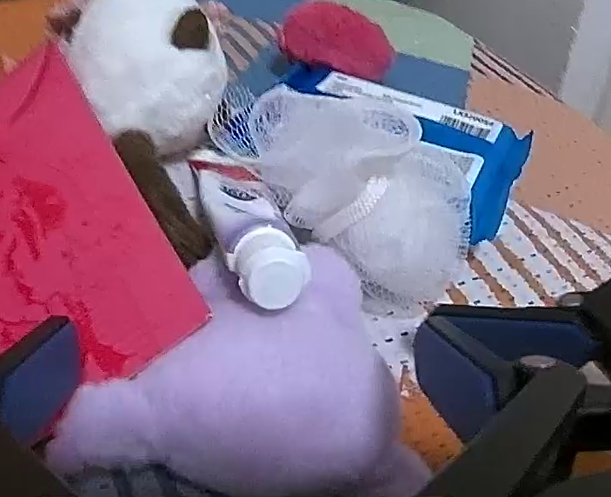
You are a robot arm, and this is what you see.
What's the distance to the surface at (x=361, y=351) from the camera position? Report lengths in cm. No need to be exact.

It's 18cm away.

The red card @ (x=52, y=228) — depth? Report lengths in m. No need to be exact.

I'd estimate 0.20m.

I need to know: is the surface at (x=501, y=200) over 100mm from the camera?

Yep.

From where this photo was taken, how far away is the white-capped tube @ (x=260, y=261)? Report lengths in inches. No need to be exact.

I'd estimate 7in.

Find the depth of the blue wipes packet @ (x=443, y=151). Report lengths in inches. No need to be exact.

About 11in.

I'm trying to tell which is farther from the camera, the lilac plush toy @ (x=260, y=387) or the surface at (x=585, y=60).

The surface at (x=585, y=60), I'd say.

